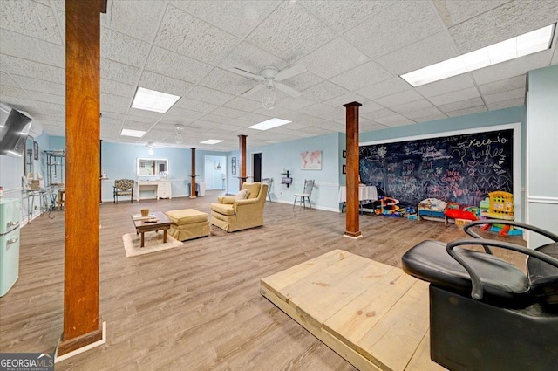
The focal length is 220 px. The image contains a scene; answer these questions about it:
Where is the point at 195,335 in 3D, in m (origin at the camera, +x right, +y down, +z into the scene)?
(-0.59, 1.06, 1.53)

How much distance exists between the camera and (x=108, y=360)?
1312mm

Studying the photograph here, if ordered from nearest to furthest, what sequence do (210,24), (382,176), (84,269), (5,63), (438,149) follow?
(84,269), (210,24), (5,63), (438,149), (382,176)

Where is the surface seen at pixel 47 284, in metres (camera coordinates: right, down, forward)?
(-2.38, 1.01, 2.21)

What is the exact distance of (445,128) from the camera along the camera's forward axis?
204 inches

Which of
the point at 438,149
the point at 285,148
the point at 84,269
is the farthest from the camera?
the point at 285,148

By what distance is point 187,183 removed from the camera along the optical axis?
431 inches

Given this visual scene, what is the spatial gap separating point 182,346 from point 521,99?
19.8 ft

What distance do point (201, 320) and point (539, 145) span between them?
432 centimetres

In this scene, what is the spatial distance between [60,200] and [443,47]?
371 inches

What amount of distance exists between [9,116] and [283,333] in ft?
17.5

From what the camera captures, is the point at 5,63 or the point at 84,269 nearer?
the point at 84,269

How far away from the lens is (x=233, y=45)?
2209mm

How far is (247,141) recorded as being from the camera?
8.48 metres

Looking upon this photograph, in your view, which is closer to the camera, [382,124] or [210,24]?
[210,24]

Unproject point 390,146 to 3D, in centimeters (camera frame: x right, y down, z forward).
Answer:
(321, -113, 623)

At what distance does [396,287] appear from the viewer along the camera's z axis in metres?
2.00

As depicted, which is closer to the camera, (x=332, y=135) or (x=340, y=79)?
(x=340, y=79)

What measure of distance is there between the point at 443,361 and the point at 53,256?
4.34 metres

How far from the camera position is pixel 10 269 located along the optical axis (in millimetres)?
2086

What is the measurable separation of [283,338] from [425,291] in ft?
4.43

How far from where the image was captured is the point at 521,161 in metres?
4.19

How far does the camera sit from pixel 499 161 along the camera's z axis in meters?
4.53
